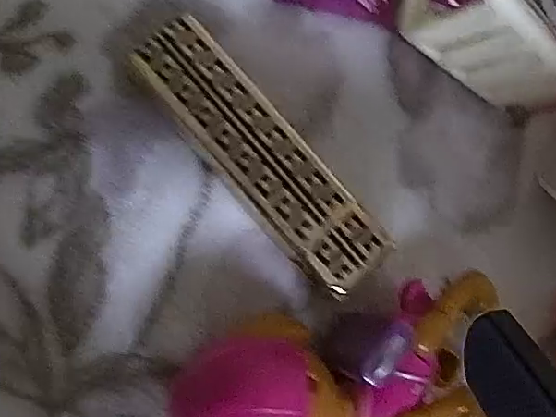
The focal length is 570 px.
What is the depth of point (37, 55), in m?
0.15
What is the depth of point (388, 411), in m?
0.12
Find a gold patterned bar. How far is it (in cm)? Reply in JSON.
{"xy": [295, 196], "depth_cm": 13.6}
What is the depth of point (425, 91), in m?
0.16
